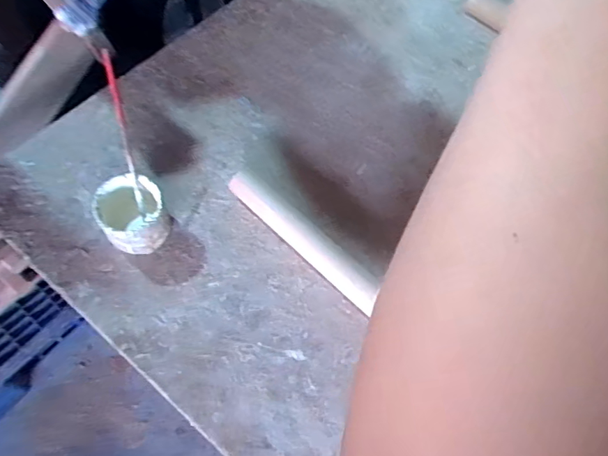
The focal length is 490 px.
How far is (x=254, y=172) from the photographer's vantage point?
29.82 inches

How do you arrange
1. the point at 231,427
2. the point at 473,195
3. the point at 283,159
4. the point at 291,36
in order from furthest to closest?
the point at 291,36
the point at 283,159
the point at 231,427
the point at 473,195

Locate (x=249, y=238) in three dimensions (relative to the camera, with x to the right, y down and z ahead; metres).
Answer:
(-0.081, 0.015, 0.732)

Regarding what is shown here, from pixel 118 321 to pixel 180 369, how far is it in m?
0.117

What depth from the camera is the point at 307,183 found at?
749mm

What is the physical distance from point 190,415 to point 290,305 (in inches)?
7.60

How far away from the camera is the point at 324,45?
915 mm

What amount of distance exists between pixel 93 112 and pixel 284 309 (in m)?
0.471

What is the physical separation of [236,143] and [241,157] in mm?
34

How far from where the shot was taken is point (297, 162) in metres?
0.769

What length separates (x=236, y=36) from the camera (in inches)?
36.26

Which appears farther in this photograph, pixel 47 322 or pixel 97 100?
pixel 47 322

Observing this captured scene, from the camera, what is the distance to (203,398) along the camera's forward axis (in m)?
0.623

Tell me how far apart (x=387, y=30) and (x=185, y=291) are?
0.637 meters

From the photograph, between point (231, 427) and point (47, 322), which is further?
point (47, 322)

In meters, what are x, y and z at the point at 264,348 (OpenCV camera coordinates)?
(-0.053, 0.163, 0.657)

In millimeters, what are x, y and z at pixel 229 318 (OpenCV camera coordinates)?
(-103, 126, 670)

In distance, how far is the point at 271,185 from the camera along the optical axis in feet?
2.417

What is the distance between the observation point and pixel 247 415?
0.620 metres

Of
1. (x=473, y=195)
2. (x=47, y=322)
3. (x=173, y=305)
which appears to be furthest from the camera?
(x=47, y=322)

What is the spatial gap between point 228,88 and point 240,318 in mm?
424

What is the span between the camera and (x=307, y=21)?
948 millimetres

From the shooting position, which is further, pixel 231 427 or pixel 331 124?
pixel 331 124
